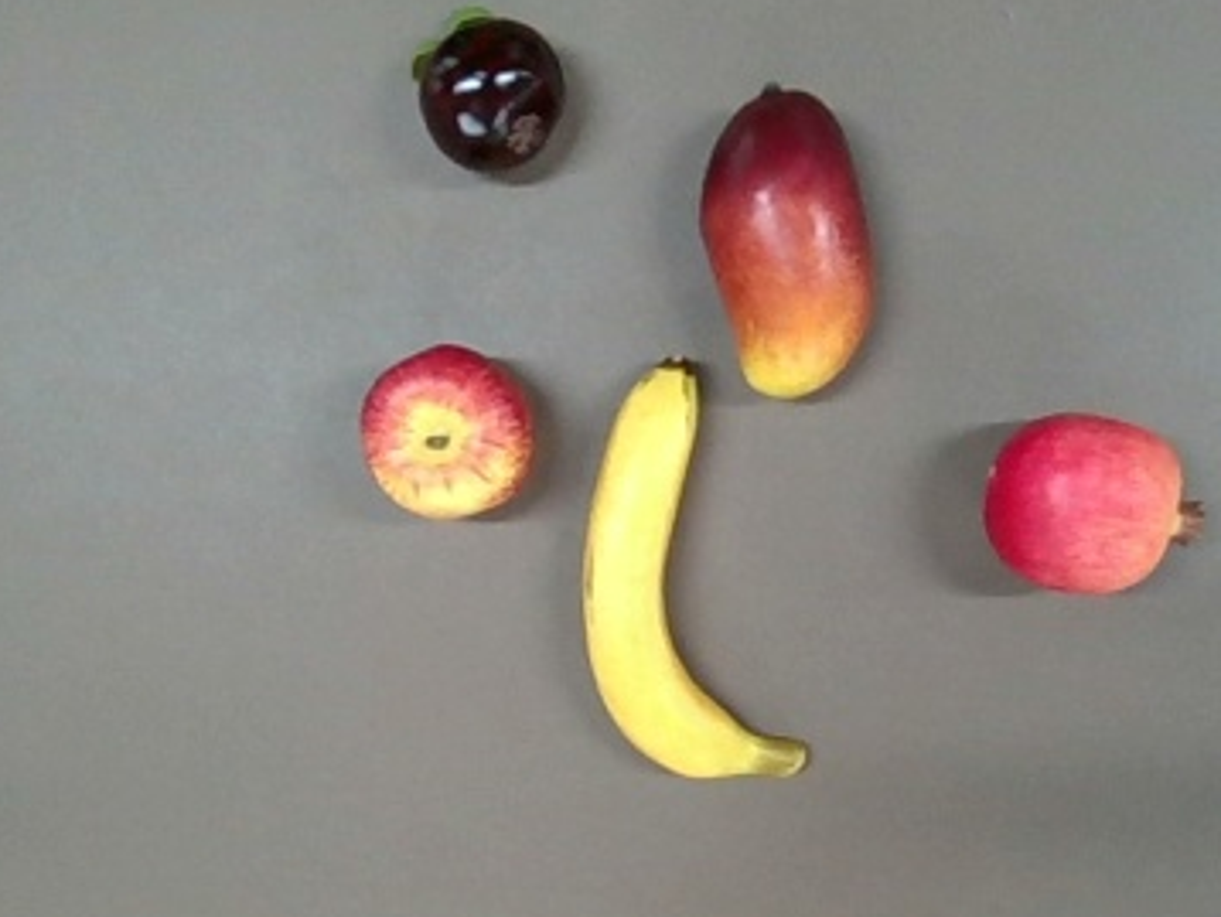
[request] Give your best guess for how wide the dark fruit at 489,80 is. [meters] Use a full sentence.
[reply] The width across the dark fruit at 489,80 works out to 0.062 m.
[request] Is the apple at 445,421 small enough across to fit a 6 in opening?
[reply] yes
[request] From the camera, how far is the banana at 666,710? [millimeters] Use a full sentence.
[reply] From the lens, the banana at 666,710 is about 585 mm away.
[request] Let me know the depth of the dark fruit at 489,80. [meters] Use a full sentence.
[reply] Measured from the camera, the dark fruit at 489,80 is 0.533 m away.
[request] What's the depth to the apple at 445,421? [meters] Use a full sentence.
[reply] Relative to the camera, the apple at 445,421 sits at a depth of 0.541 m.
